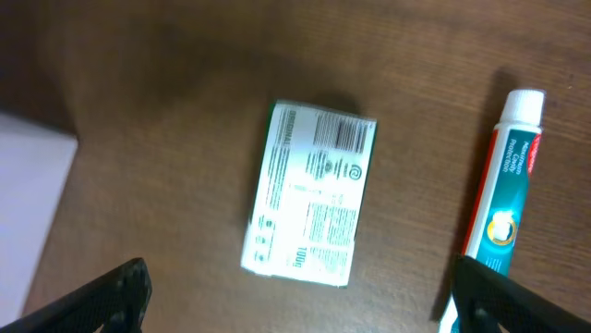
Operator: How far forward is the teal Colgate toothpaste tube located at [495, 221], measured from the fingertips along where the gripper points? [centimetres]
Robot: 6.5 cm.
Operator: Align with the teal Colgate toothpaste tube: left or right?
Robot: Right.
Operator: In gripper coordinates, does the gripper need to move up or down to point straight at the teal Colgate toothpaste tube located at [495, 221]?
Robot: Down.
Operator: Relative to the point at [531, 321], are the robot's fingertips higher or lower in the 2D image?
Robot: Higher.
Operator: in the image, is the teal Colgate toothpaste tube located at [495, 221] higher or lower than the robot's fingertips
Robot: Higher.
